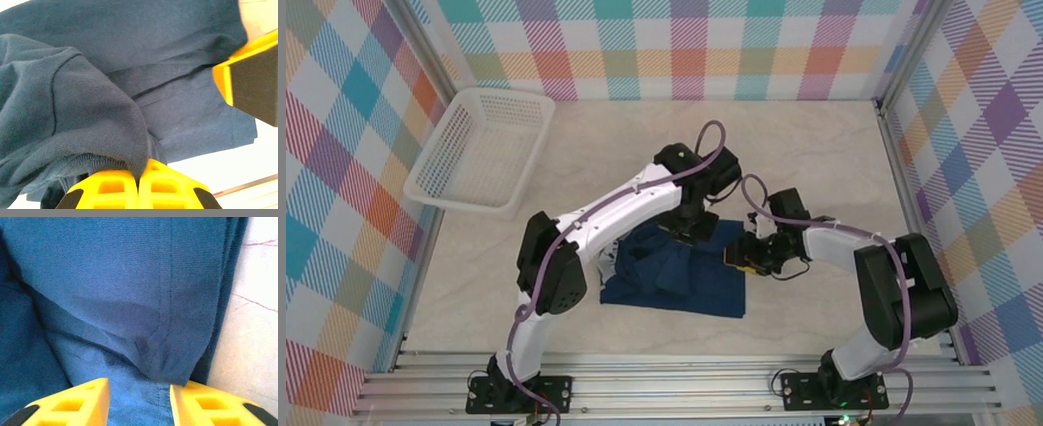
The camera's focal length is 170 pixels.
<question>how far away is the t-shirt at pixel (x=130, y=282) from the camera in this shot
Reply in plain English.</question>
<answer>Somewhere near 0.082 m.</answer>
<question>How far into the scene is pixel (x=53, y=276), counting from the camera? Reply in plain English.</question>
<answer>That's 0.110 m.</answer>
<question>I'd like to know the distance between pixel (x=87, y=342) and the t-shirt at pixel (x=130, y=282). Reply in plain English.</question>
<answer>Just about 0.063 m.</answer>
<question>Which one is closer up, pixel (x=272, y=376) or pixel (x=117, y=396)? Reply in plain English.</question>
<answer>Pixel (x=272, y=376) is closest.</answer>
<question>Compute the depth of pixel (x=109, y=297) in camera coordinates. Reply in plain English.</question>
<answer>0.095 m from the camera.</answer>
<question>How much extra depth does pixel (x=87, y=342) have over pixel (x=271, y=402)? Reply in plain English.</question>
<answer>Around 0.054 m, I think.</answer>
